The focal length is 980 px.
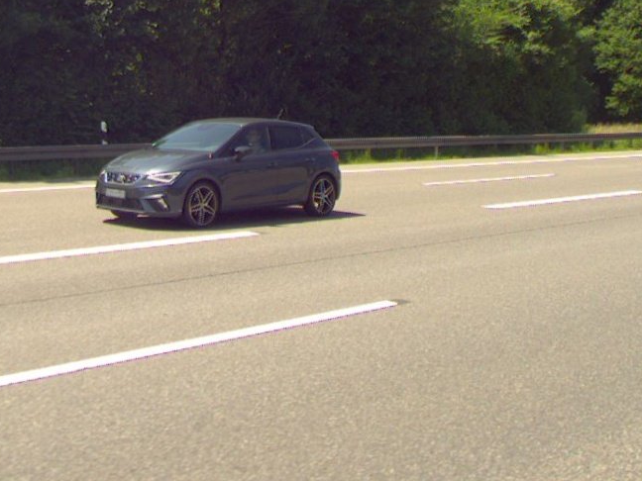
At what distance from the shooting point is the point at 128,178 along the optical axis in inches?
538

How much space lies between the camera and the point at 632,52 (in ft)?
260

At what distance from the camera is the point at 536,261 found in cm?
1082

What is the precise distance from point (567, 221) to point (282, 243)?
5.17 meters

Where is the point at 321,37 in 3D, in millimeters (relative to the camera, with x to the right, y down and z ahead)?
(19, -7244, 36601)

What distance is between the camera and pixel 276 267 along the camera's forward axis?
9.79 metres

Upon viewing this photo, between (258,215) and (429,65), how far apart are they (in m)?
28.9

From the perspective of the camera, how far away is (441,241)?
1222cm

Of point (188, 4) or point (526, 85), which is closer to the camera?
point (188, 4)

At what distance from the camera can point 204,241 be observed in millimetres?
11623

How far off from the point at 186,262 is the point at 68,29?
19.7 meters

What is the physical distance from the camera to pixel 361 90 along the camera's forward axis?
135ft

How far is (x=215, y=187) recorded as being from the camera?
13242 mm

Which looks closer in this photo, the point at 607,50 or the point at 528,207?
the point at 528,207

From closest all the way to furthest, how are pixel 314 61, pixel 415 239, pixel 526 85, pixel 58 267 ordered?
pixel 58 267
pixel 415 239
pixel 314 61
pixel 526 85

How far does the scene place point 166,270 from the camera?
30.9 feet

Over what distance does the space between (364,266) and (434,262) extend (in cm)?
85

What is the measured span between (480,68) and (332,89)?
1171 cm

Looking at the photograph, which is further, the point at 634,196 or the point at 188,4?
the point at 188,4

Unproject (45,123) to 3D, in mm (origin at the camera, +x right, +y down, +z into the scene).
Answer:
(-7860, -3157, 27324)

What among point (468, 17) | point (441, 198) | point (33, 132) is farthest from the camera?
point (468, 17)

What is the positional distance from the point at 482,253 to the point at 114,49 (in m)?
25.7

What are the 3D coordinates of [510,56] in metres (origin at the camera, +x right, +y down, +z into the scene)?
(8.46, -8.12, 46.79)
